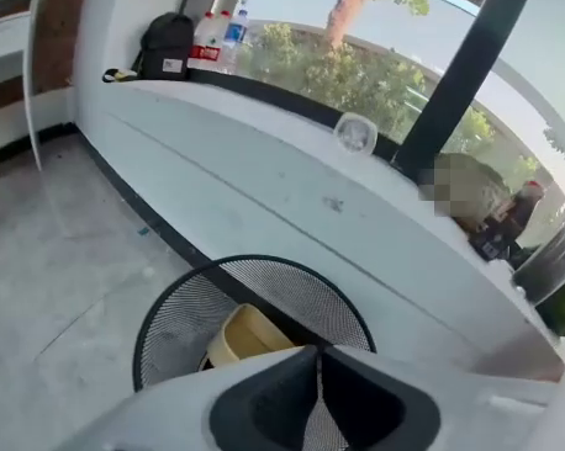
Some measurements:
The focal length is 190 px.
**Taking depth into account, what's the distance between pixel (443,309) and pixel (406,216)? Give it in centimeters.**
15.1 cm

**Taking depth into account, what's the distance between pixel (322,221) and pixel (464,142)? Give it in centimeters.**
36.6 cm

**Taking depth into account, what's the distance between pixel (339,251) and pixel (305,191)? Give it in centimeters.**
9.2 cm

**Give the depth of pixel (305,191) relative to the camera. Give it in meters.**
0.236 m

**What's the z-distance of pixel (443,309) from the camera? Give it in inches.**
7.0 in

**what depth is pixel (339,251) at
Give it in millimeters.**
239 mm

